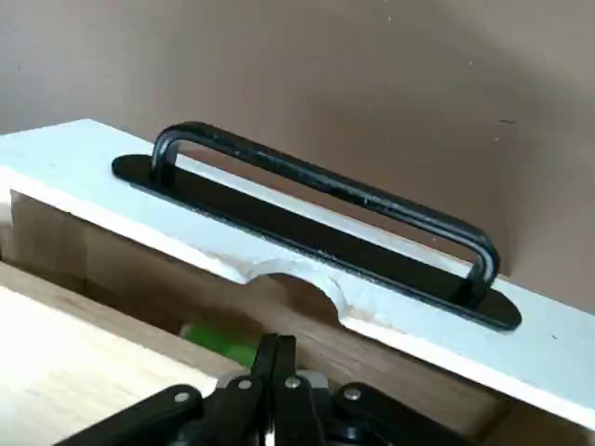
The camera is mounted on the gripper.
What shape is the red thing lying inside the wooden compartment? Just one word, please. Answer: Green
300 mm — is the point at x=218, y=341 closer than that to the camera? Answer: yes
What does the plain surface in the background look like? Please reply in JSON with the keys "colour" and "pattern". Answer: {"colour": "brown", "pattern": "plain with a few small specks"}
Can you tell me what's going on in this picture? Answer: A black robotic gripper is positioned over a partly open wooden compartment, which has a white front panel with a handle and something green inside.
